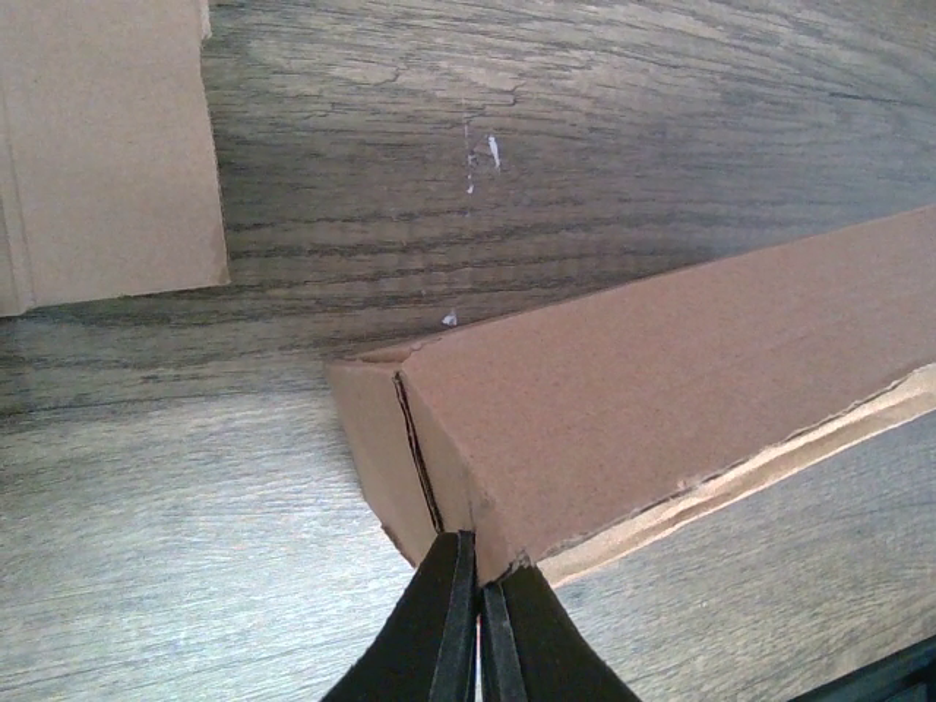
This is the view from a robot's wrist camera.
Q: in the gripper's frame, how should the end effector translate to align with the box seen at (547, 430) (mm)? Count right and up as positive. (12, 18)
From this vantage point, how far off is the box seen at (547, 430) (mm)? 98
